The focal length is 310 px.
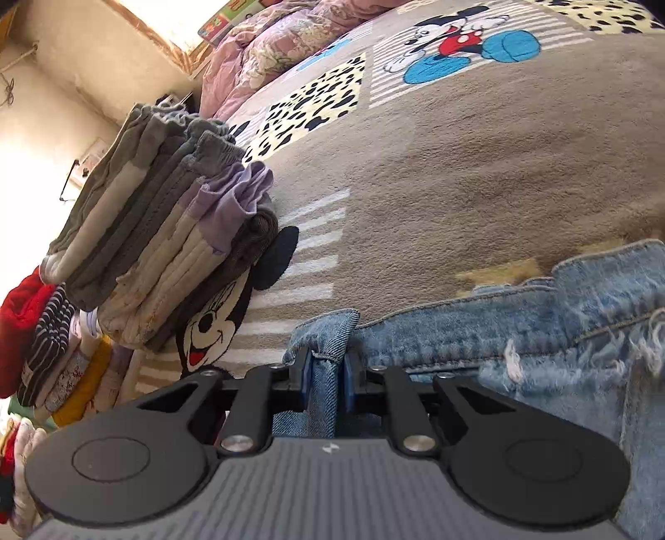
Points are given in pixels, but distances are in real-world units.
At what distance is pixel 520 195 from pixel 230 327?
0.24 m

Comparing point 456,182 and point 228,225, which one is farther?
point 228,225

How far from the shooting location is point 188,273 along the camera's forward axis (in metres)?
0.27

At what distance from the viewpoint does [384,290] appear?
0.588ft

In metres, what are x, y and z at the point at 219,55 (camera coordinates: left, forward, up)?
(0.470, 1.009, 0.971)

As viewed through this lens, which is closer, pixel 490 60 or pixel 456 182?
pixel 456 182

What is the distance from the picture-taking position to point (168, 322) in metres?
0.31

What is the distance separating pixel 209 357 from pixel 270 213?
0.14m

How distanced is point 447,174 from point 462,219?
0.04m

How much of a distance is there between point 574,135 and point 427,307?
16.1 cm

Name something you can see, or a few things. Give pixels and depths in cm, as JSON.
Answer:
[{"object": "jeans", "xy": [520, 341], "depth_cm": 10.7}]

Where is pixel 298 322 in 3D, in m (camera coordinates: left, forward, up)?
(0.020, 0.208, -0.028)

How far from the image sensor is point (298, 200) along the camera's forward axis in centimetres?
29.9

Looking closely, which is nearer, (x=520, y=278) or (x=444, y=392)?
(x=444, y=392)

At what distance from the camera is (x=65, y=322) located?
313 millimetres

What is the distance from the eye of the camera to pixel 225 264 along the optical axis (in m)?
0.29

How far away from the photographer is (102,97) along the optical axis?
1357mm

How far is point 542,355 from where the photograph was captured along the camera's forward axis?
0.10m
